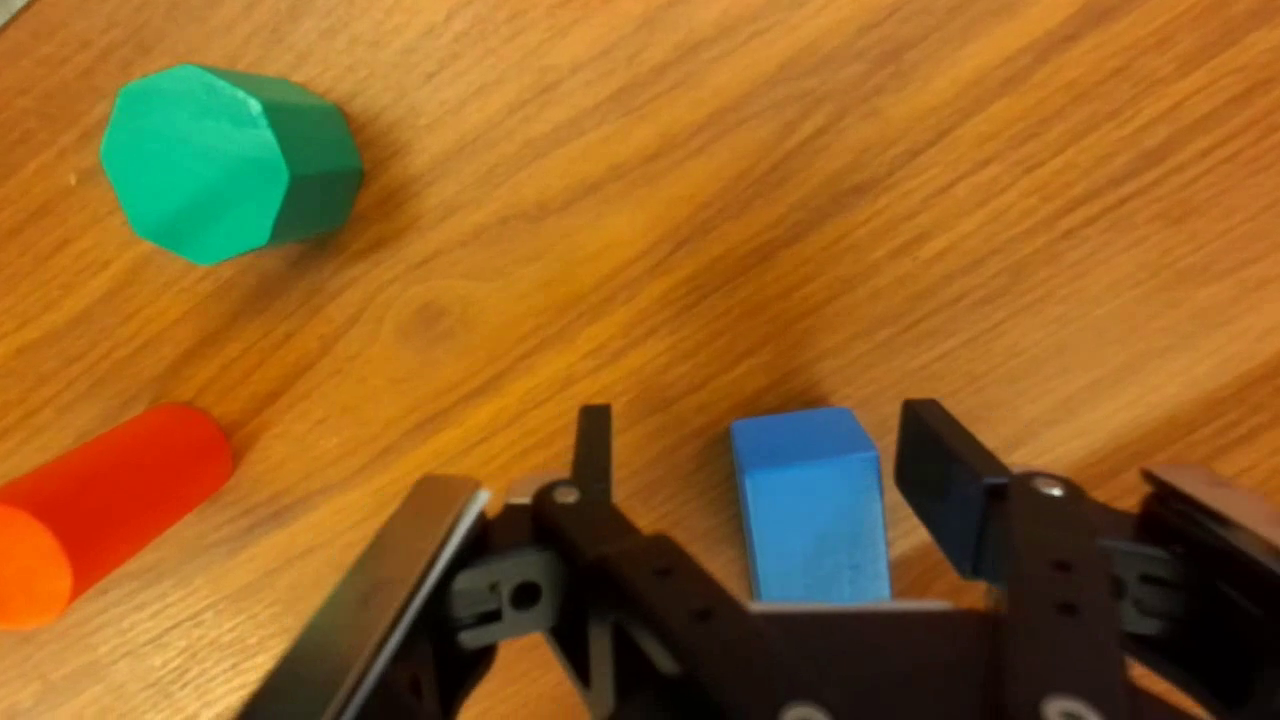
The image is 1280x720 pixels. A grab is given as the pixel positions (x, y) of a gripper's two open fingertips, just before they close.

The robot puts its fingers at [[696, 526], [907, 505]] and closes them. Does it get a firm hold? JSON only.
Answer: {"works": true}

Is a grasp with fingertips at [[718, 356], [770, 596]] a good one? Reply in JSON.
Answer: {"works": true}

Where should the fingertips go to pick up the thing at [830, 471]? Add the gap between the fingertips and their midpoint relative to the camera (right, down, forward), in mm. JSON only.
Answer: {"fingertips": [[695, 486], [901, 458]], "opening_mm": 52, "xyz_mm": [40, 29, 185]}

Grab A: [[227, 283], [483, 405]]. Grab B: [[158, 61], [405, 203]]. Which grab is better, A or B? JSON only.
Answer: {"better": "B", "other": "slips"}

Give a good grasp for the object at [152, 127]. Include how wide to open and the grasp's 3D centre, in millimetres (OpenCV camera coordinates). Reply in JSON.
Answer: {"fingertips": [[246, 26], [291, 292]], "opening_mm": 61, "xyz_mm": [-88, -47, 176]}

